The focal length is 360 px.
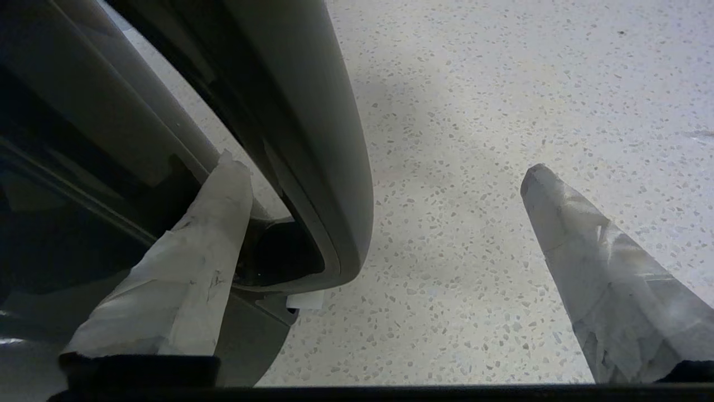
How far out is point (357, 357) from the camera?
18.3cm

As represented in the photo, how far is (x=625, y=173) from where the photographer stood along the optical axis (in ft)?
0.701

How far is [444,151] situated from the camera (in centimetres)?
23.3

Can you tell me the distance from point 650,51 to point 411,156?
0.188m

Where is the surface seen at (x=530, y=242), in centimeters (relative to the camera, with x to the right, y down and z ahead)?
(9.6, 2.3, 20.1)

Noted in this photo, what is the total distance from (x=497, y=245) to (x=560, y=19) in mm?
194

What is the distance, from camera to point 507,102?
24.5 cm

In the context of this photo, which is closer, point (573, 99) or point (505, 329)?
point (505, 329)

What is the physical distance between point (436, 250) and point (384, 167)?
2.53 inches

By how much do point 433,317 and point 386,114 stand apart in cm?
13.8

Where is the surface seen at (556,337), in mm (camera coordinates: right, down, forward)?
(99, 67, 178)

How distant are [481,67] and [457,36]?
36 mm

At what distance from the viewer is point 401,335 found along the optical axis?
186 mm

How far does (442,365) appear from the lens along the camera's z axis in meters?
0.178

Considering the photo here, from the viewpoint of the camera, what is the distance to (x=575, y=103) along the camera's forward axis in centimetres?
23.9

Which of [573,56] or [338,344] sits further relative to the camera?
[573,56]

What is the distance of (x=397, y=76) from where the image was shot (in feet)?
0.863

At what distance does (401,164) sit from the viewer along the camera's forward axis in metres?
0.232

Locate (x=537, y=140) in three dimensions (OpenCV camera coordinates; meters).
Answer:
(0.114, -0.039, 0.229)

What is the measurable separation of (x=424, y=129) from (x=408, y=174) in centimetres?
3.6

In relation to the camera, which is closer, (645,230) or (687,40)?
(645,230)
